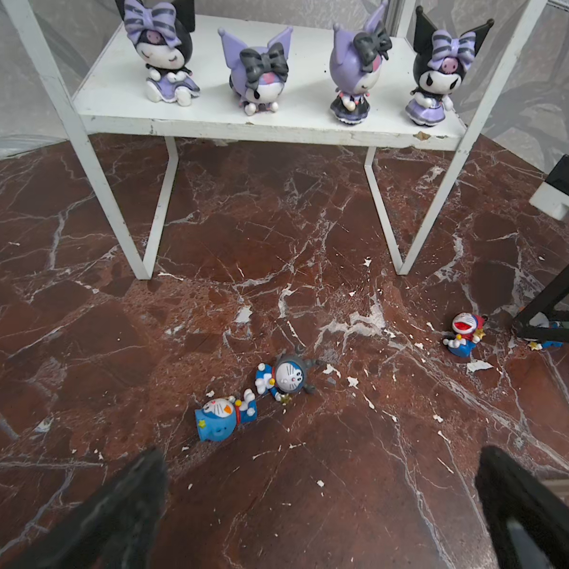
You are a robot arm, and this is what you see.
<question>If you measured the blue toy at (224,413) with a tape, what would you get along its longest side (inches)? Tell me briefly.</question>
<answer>Looks like 1.7 inches.</answer>
